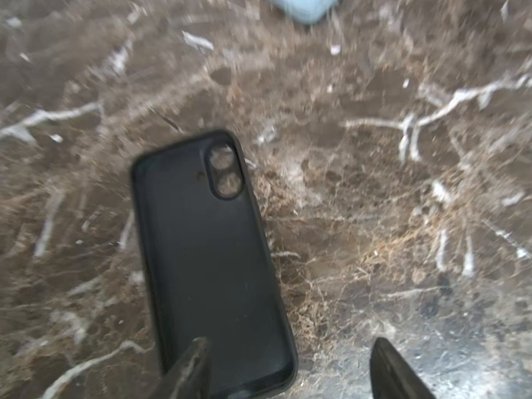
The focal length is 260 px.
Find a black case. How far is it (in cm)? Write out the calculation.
Location: (203, 263)
Edges: (147, 290), (270, 256)
Apparent size = √((270 − 147)² + (290 − 256)²) = 128 px
Actual size ≈ 7.7 cm
Depth = focal length × actual size ÷ apparent size = 260 × 7.7 ÷ 128 = 15.6 cm
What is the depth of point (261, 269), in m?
0.160
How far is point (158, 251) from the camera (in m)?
0.163
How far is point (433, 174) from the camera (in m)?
0.173
